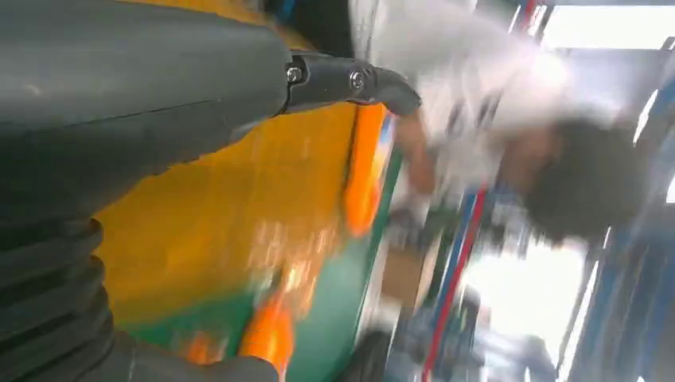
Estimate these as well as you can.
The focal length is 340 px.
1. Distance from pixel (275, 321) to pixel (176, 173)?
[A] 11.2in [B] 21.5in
[A]
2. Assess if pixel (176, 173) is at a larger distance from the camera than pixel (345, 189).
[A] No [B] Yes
[A]
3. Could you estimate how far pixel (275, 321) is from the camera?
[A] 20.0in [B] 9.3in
[A]
